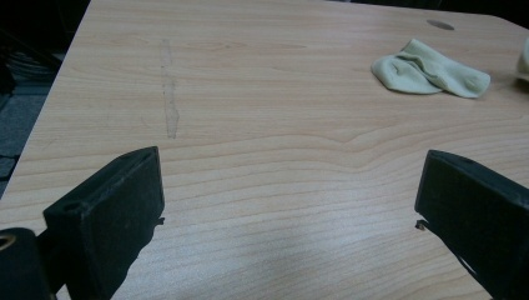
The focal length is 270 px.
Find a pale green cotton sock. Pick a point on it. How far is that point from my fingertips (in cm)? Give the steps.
Where the fingertips would meet: at (287, 168), depth ≈ 11.4 cm
Pale green cotton sock: at (448, 75), depth ≈ 30.1 cm
Ahead = object depth - fingertip depth = 30.1 - 11.4 = 18.7 cm
Right of the fingertips ≈ 19.7 cm
Down from the fingertips ≈ -9.1 cm
Straight-line distance = √(ahead² + right² + down²) = √(18.7² + 19.7² + (-9.1)²) = 28.6 cm
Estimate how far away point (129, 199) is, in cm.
6.9
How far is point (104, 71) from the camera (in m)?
0.223
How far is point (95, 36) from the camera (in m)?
0.265
